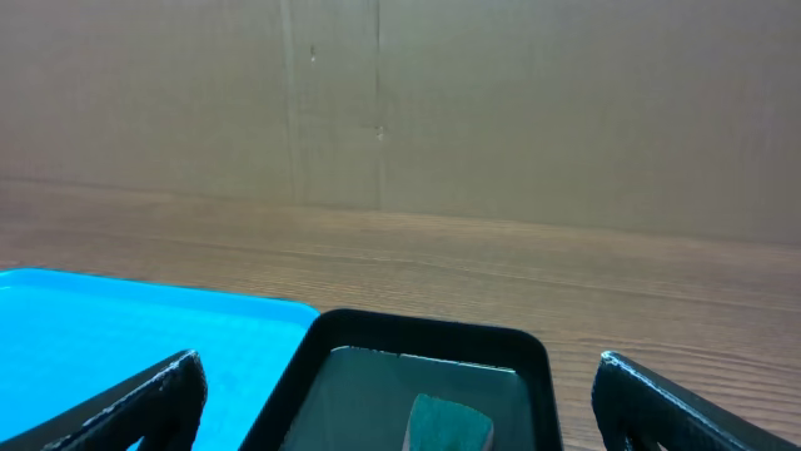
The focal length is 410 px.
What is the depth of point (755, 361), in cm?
34.9
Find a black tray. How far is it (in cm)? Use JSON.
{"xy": [373, 358], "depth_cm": 35.1}
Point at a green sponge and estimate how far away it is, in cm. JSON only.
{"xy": [448, 426], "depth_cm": 25.8}
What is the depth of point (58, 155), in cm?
75.9
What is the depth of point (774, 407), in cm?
30.5
